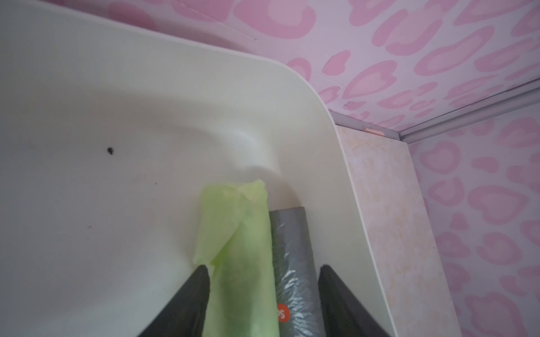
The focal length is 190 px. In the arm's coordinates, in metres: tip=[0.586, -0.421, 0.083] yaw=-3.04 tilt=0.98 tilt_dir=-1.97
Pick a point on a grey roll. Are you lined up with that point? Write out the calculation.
Grey roll: at (292, 247)
Going straight down, the gripper lands at: (217, 263)
Gap right in the picture ~ 0.039 m
Gap up in the picture ~ 0.010 m
Picture right, in the arm's axes = (cos(yaw), sin(yaw)) = (cos(-3.04), sin(-3.04)) = (-0.995, -0.101)
Picture up, in the arm's axes = (-sin(yaw), cos(yaw)) = (0.101, -0.995)
Move = gap right * picture right + gap up * picture up = 0.039 * (-0.995, -0.101) + 0.010 * (0.101, -0.995) = (-0.038, -0.014) m
Target = tip + move = (0.586, -0.421) + (-0.038, -0.014) = (0.548, -0.435) m
Distance to move = sqrt((-0.038)**2 + (-0.014)**2) = 0.040 m
Lined up (within 0.02 m)? 0.040 >= 0.02, so no
